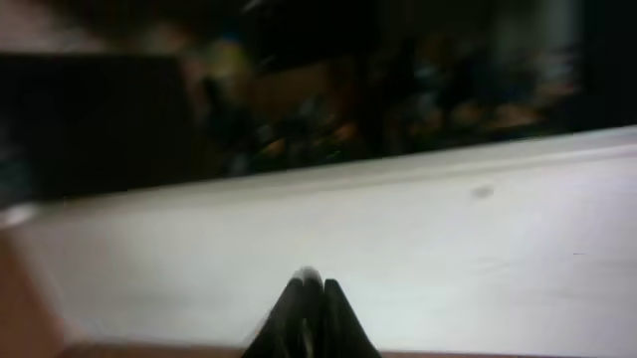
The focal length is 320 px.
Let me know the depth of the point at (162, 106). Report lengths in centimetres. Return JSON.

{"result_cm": 109.4}

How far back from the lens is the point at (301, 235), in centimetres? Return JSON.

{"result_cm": 61.1}

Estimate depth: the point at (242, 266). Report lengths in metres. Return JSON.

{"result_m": 0.669}

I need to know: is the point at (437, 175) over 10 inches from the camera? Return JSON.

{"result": true}

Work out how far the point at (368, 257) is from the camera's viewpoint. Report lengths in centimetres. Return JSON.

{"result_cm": 59.2}

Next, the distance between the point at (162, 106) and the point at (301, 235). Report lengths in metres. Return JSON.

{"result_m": 0.774}

